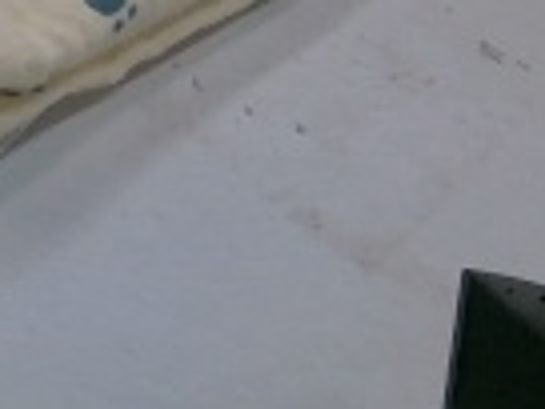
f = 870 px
The spot at <426, 202> vs the spot at <98, 362>: how much deeper into the scene is the first? Measure in centimeters. A rough figure will do. Write numbers in words. -> six centimetres
In three-dimensional space, how far apart are the spot at <426, 278> and the spot at <98, 362>? Measure in centimeters. A rough figure will do. Write numbers in words. -> eight centimetres
What's the depth to the spot at <266, 42>? Measure in centimeters. A rough figure will do. Write numbers in words. -> twenty-six centimetres
What's the distance from my viewpoint to the spot at <318, 222>? Measure in centimeters. A rough figure will do. Write numbers in words. -> twenty-one centimetres
